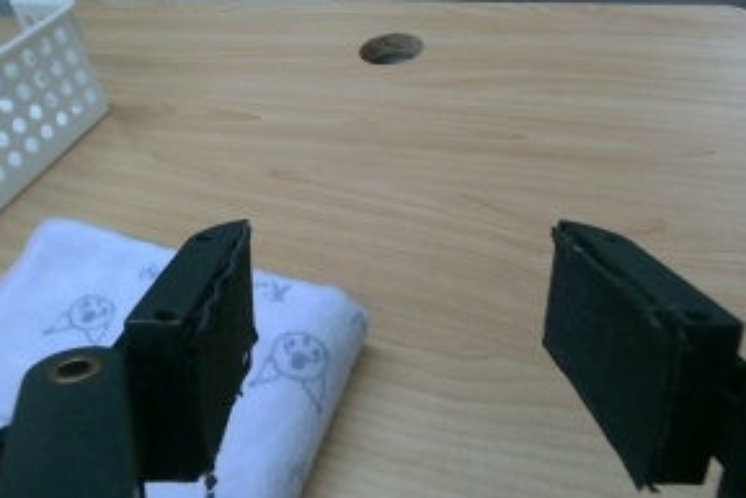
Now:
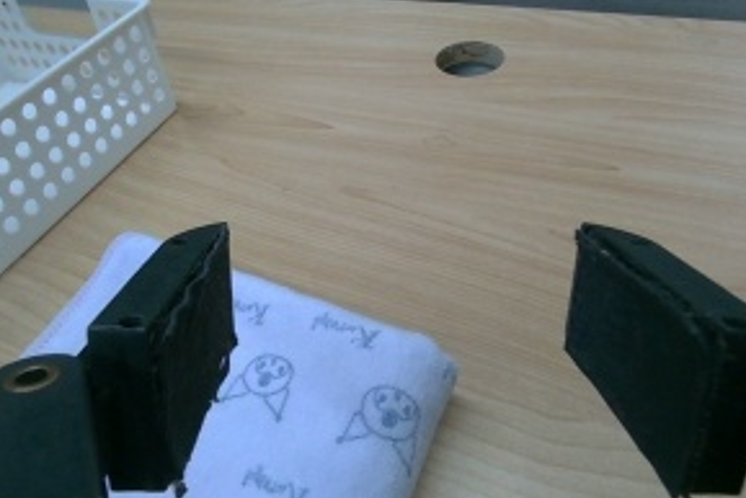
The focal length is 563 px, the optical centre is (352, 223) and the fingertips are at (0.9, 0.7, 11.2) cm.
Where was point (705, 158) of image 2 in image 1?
[603, 123]
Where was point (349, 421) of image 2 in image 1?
[261, 366]
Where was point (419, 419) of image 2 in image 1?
[328, 361]
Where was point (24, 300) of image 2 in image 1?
out of view
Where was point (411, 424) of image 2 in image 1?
[320, 365]
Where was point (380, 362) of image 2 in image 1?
[291, 312]
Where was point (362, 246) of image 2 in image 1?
[286, 221]
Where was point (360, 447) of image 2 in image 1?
[270, 388]
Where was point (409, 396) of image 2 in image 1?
[317, 340]
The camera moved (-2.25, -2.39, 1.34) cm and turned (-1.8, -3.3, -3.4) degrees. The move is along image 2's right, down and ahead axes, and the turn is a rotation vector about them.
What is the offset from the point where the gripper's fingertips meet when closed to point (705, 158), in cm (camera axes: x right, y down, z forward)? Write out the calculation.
In image 1: (603, 123)
Lens distortion: small
With the camera's turn undone = (603, 123) rotated by (1.8, 3.3, 3.4) degrees = (651, 118)
Parallax in x = 651 - 705 = -54 px
Pixels from centre = 651 - 352 = 299 px
Depth = (focal length * move right - pixels from centre * move ahead) / parallax = (563 * (-2.25) - 299 * 1.34) / (-54) = (-1266.75 - 400.66) / (-54) = -1667.41 / (-54) = 30.9 cm
Right of the camera ~ 19.6 cm
Down from the camera ~ -3.6 cm
Offset = (right, down, depth) - fingertips = (19.6, -3.6, 30.9) - (0.9, 0.7, 11.2) = (18.7, -4.3, 19.7) cm
If I closed now, would that point be between the fingertips? no
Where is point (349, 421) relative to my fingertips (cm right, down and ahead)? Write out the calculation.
In image 1: (261, 366)
Lens distortion: small
With the camera's turn undone = (261, 366) rotated by (1.8, 3.3, 3.4) degrees = (287, 342)
Parallax in y = 342 - 421 = -79 px
Pixels from centre = 342 - 223 = 119 px
Depth = (focal length * move down - pixels from centre * move ahead) / parallax = (563 * (-2.39) - 119 * 1.34) / (-79) = (-1345.57 - 159.46) / (-79) = -1505.03 / (-79) = 19.1 cm
Right of the camera = (x - centre x) * depth / focal length = (349 - 352) * 19.1 / 563 = -0.1 cm
Down from the camera = (y - centre y) * depth / focal length = (421 - 223) * 19.1 / 563 = 6.7 cm
Offset = (right, down, depth) - fingertips = (-0.1, 6.7, 19.1) - (0.9, 0.7, 11.2) = (-1.0, 6.0, 7.9) cm
If I closed now, would that point be between the fingertips? no
